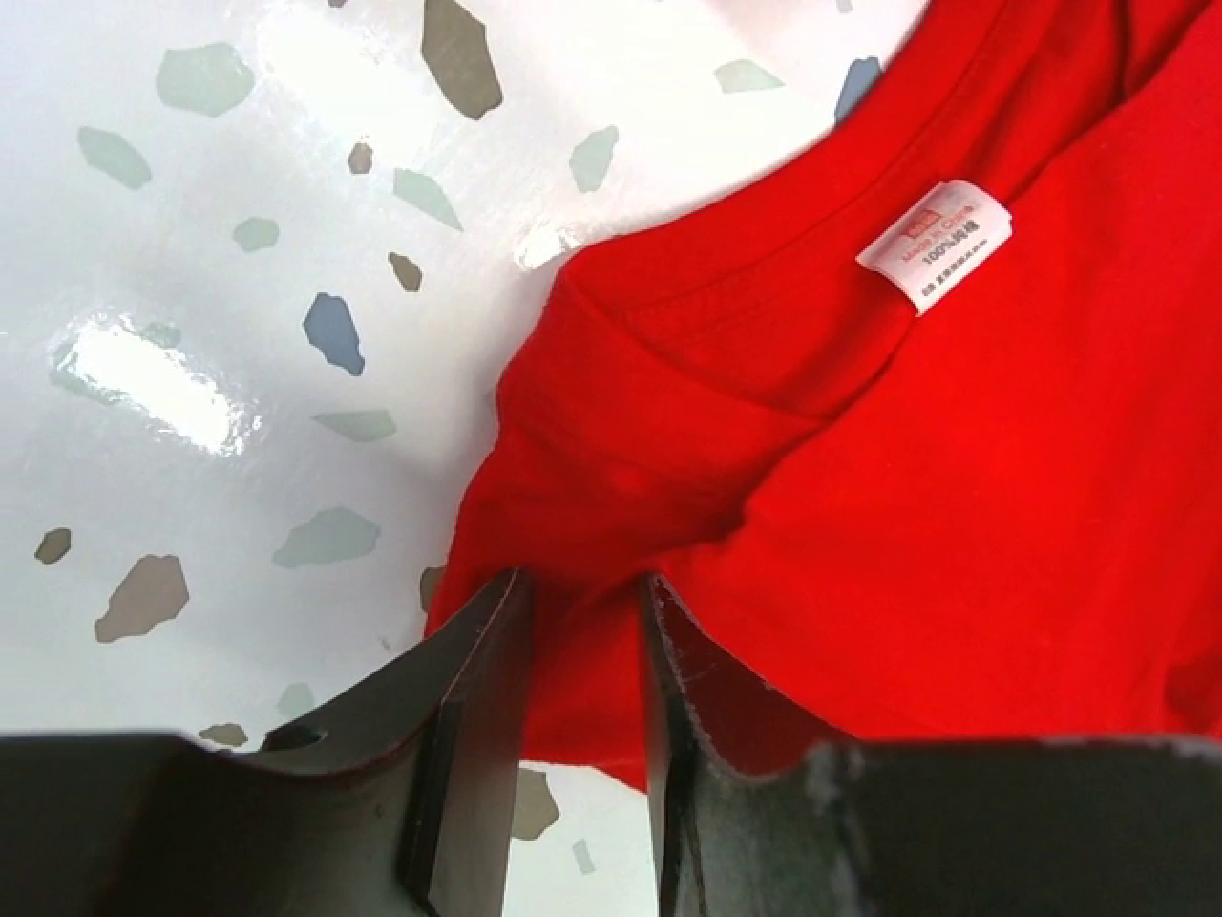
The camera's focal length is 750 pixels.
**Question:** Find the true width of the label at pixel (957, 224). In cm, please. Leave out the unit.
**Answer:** 2.7

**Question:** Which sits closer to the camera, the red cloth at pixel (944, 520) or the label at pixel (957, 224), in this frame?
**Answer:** label

